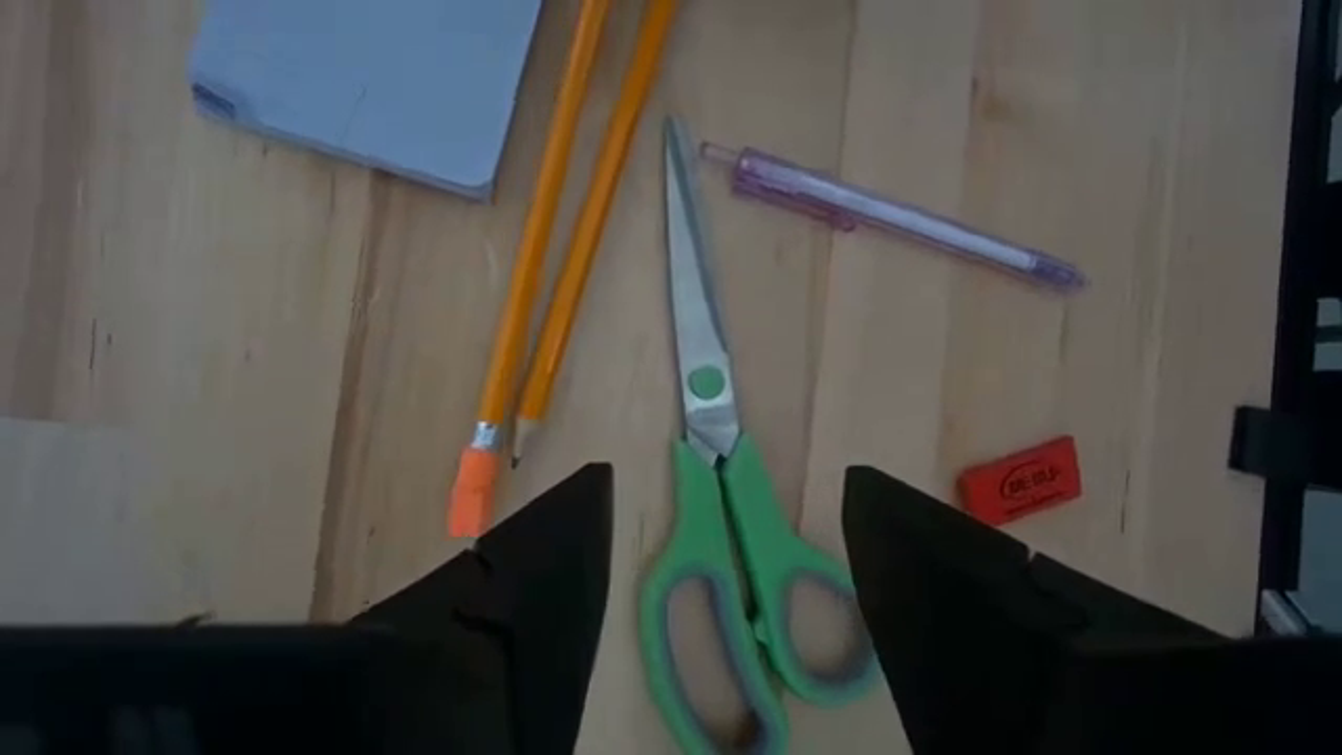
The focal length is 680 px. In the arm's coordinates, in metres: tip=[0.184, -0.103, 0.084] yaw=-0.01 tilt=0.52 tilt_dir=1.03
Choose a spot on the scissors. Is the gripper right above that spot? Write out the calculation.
Scissors: pixel (728, 514)
Where the gripper would land: (622, 478)
Gap right in the picture ≈ 0.033 m
Gap up in the picture ≈ -0.012 m
Picture right, in the arm's axes = (cos(yaw), sin(yaw)) = (cos(-0.01), sin(-0.01)) = (1.000, -0.010)
Picture up, in the arm's axes = (-sin(yaw), cos(yaw)) = (0.010, 1.000)
Move = gap right × picture right + gap up × picture up = 0.033 × (1.000, -0.010) + (-0.012) × (0.010, 1.000) = (0.033, -0.012) m
New position = tip + move = (0.184, -0.103) + (0.033, -0.012) = (0.217, -0.115) m
Length of the move = √(0.033² + (-0.012)²) = 0.035 m
Lined up (within 0.02 m)? 0.035 ≥ 0.02, so no
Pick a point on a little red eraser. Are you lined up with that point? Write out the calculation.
Little red eraser: pixel (1022, 483)
Where the gripper would land: (622, 478)
Gap right in the picture ≈ 0.139 m
Gap up in the picture ≈ -0.005 m
Picture right, in the arm's axes = (cos(yaw), sin(yaw)) = (cos(-0.01), sin(-0.01)) = (1.000, -0.010)
Picture up, in the arm's axes = (-sin(yaw), cos(yaw)) = (0.010, 1.000)
Move = gap right × picture right + gap up × picture up = 0.139 × (1.000, -0.010) + (-0.005) × (0.010, 1.000) = (0.139, -0.006) m
New position = tip + move = (0.184, -0.103) + (0.139, -0.006) = (0.323, -0.109) m
Length of the move = √(0.139² + (-0.006)²) = 0.139 m
Lined up (within 0.02 m)? 0.139 ≥ 0.02, so no
